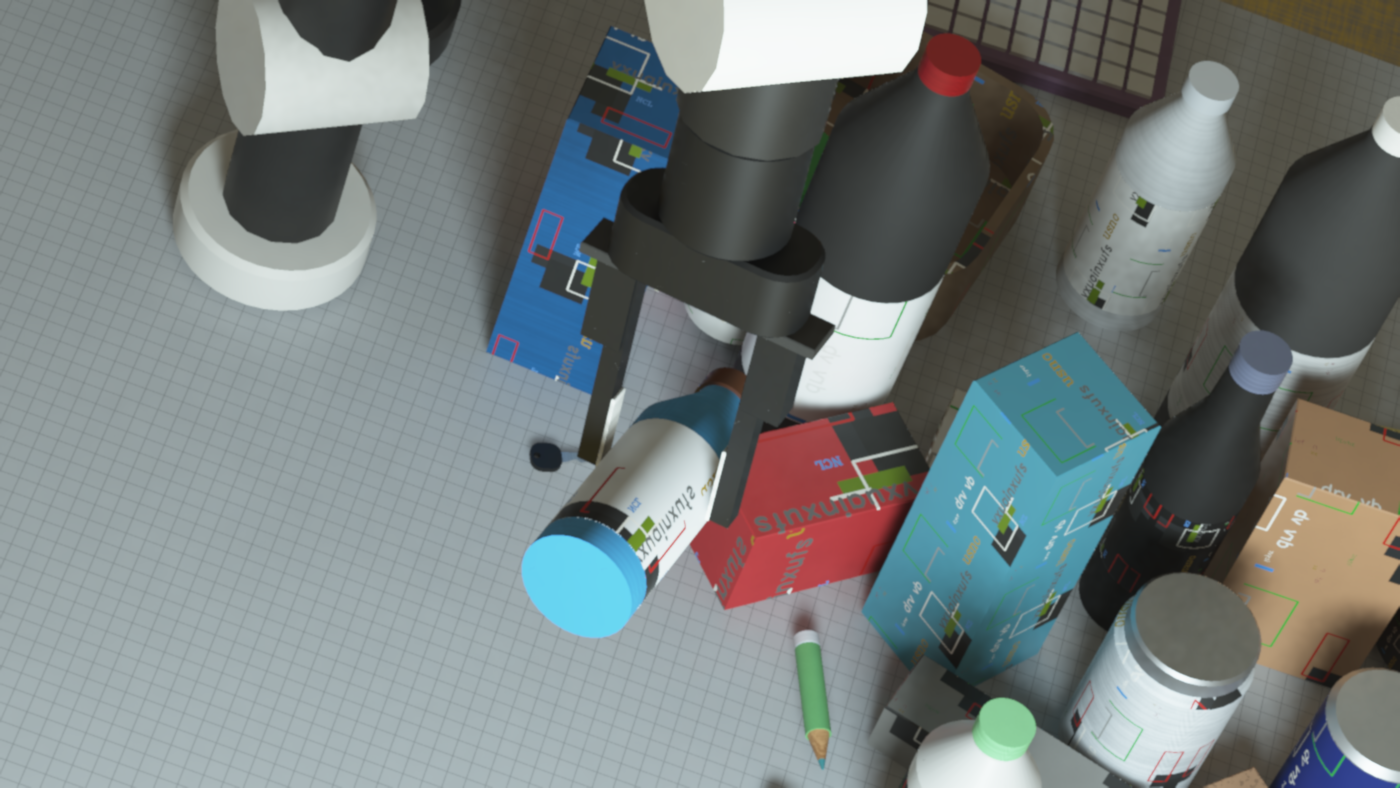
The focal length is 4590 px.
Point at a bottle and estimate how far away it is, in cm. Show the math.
Position in the image: (633, 511)
Opposite edges: (601, 460), (694, 534)
Size in pixels = sqrt((694 - 601)^2 + (534 - 460)^2) = 119 px
Physical size ≈ 5.4 cm
Distance = focal length * physical size / size in pixels = 4590 * 5.4 / 119 = 208.3 cm
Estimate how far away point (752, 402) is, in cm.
206.5
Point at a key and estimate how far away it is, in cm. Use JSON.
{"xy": [551, 457], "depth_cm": 257.5}
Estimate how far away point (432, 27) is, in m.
2.708
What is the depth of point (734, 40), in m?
1.895
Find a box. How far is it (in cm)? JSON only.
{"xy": [1010, 512], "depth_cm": 242.0}
